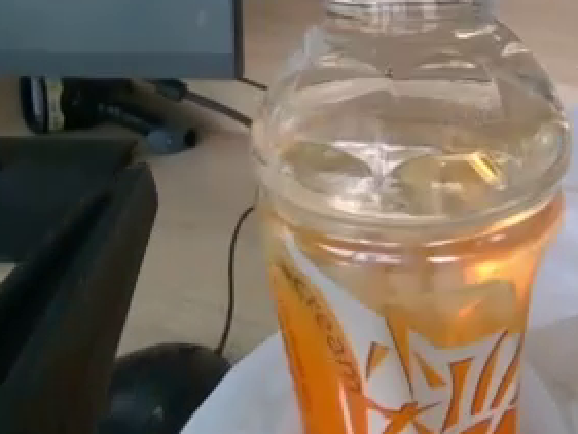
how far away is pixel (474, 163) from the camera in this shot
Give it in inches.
4.7 inches
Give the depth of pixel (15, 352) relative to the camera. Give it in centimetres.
8.9 centimetres
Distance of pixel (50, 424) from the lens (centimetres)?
8.5 centimetres
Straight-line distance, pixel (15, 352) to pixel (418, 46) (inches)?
3.1 inches
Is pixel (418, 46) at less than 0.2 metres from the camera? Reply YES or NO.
YES
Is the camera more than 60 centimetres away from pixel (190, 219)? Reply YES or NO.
NO
